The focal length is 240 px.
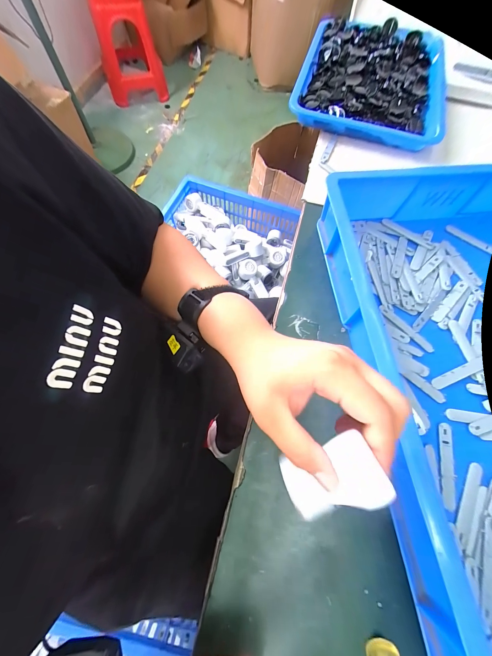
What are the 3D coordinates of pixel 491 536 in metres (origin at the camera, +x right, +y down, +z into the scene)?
(0.268, 0.228, 0.265)

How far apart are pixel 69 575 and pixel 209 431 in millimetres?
610

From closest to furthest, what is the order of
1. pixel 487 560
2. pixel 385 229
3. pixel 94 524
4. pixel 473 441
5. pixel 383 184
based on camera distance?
1. pixel 94 524
2. pixel 487 560
3. pixel 473 441
4. pixel 383 184
5. pixel 385 229

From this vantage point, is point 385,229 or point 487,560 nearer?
point 487,560

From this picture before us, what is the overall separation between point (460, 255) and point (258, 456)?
18.28 inches

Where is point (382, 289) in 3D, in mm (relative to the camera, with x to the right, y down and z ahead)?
(214, -60, 379)

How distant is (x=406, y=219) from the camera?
434mm

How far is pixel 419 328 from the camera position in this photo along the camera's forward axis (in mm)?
361

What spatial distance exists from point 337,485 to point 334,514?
0.548 feet

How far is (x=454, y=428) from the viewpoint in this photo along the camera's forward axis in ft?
1.03

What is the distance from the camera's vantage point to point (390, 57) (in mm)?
591

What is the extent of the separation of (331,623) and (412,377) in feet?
0.93

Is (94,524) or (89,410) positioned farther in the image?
(94,524)

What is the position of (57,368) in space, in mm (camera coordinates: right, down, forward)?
(-137, 30, 177)

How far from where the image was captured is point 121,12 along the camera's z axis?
121.2cm

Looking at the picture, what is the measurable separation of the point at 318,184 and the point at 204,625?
693 mm

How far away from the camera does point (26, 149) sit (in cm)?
16.5

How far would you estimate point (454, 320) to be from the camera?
1.204 ft

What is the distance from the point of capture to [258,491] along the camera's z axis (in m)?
0.29

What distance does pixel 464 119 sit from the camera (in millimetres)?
641

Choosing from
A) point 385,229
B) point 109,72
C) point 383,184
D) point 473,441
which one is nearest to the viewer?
point 473,441

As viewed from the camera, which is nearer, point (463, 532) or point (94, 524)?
point (94, 524)

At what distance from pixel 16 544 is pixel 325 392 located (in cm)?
24.6
